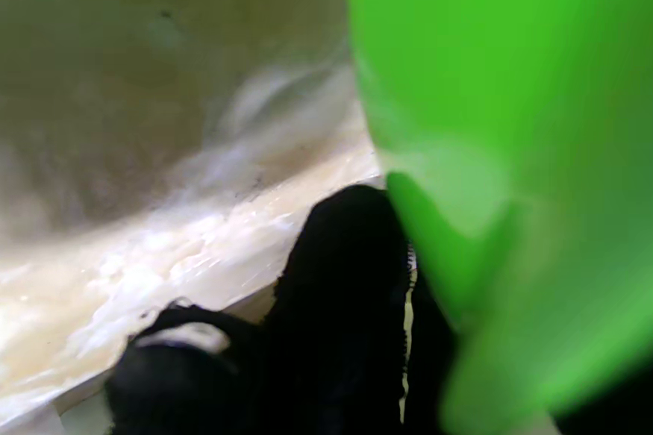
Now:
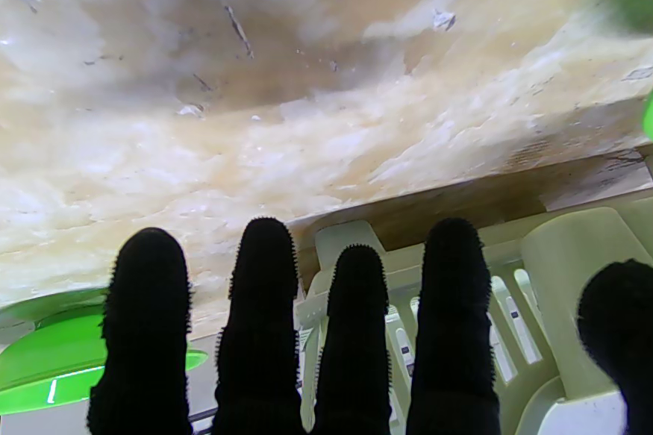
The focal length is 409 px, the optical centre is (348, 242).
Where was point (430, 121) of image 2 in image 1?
[95, 278]
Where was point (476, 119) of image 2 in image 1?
[181, 250]
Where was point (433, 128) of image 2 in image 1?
[114, 282]
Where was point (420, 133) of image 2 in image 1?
[95, 293]
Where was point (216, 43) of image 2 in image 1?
out of view
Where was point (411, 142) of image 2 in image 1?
[92, 306]
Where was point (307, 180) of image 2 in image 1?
out of view
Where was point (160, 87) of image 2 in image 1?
out of view
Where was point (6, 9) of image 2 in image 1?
out of view
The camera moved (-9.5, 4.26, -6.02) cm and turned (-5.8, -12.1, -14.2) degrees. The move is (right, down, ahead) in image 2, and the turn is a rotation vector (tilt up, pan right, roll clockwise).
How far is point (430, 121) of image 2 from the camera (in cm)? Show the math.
Match in image 1: (95, 278)
Lens distortion: small
With the camera's turn undone = (95, 278) rotated by (5.8, 12.1, 14.2) degrees = (205, 188)
Disparity in x = 205 - 430 = -225 px
Pixels from centre = 205 - 348 = -143 px
Depth = (focal length · move right - pixels from centre · move ahead) / disparity = (409 · (-9.5) - (-143) · (-6.02)) / (-225) = (-3885.5 - 860.86) / (-225) = -4746.36 / (-225) = 21.1 cm
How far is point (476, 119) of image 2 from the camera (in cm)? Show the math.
Match in image 1: (181, 250)
Lens distortion: small
With the camera's turn undone = (181, 250) rotated by (5.8, 12.1, 14.2) degrees = (281, 181)
Disparity in x = 281 - 476 = -195 px
Pixels from centre = 281 - 348 = -67 px
Depth = (focal length · move right - pixels from centre · move ahead) / disparity = (409 · (-9.5) - (-67) · (-6.02)) / (-195) = (-3885.5 - 403.34) / (-195) = -4288.84 / (-195) = 22.0 cm
